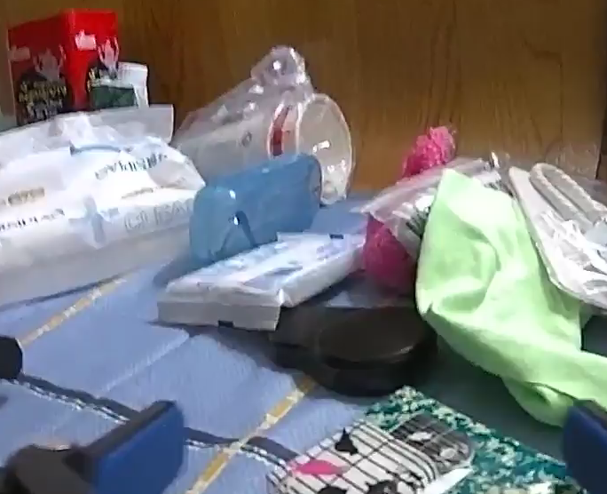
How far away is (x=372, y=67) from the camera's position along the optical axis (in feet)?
1.914

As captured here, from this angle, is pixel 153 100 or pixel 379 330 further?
pixel 153 100

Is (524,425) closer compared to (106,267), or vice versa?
(524,425)

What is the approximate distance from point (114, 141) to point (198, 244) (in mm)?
105

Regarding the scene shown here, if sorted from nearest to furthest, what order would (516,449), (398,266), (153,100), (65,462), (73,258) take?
(65,462) < (516,449) < (398,266) < (73,258) < (153,100)

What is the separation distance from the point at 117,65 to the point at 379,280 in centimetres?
43.7

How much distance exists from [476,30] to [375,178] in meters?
0.156

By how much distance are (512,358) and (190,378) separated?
0.133m

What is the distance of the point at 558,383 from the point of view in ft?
0.632

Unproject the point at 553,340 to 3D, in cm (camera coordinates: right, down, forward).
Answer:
(8.7, 3.3, 22.0)

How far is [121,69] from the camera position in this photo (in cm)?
58.3

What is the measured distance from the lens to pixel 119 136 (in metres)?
0.433

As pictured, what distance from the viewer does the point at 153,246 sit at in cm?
40.9

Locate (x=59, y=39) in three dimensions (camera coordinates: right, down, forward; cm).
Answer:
(-23.1, -19.1, 56.8)

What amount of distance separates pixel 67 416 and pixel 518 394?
17.2cm

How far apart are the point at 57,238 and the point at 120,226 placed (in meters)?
0.040

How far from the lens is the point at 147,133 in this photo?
1.450 ft

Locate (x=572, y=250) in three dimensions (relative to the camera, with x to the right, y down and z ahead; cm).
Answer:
(11.1, 0.2, 25.8)

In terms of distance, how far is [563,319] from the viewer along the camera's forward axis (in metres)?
0.238

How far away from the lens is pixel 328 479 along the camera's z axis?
6.56 inches

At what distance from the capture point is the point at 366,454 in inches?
6.77

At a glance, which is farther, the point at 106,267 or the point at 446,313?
the point at 106,267

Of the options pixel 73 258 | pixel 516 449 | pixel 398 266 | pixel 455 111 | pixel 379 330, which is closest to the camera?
pixel 516 449
